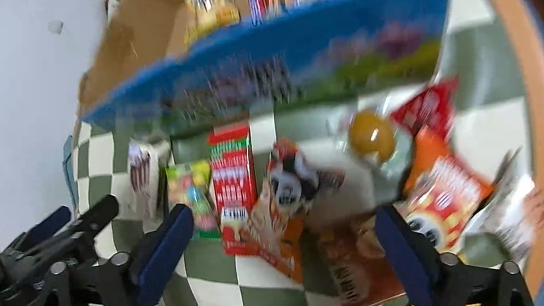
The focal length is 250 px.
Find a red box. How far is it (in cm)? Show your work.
Location: (232, 182)
Opposite edges: (227, 125), (243, 254)
Apparent size = sqrt((243 - 227)**2 + (254 - 125)**2) = 130 px
Actual size ~ 13.1 cm
Distance = focal length * actual size / apparent size = 250 * 13.1 / 130 = 25.2 cm
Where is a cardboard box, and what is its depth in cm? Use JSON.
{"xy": [133, 35], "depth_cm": 28.6}
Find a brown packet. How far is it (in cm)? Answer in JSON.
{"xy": [355, 263], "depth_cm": 17.7}
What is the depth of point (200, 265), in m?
0.250
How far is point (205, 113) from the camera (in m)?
0.216
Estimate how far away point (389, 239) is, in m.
0.089
